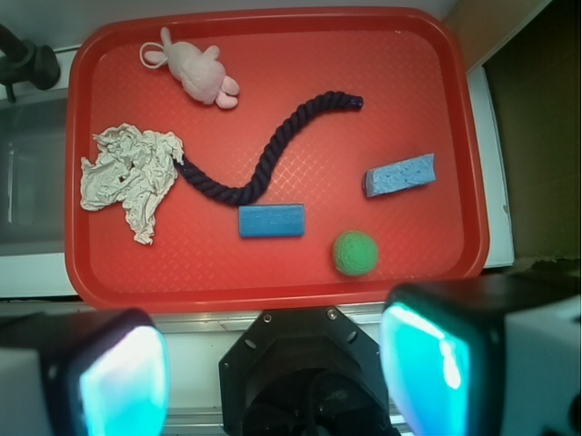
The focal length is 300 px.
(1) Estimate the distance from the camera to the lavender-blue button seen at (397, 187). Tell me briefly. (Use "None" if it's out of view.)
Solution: None
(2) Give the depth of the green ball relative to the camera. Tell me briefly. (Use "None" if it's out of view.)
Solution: Close to 25.9 cm.
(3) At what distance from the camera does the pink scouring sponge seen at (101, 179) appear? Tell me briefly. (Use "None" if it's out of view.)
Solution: None
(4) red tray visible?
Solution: yep
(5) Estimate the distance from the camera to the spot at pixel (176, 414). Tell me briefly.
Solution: The spot at pixel (176, 414) sits about 28.0 cm away.
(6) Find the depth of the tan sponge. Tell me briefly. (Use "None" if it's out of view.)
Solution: None
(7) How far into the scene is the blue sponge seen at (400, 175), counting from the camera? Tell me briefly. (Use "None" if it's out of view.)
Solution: Approximately 28.1 cm.
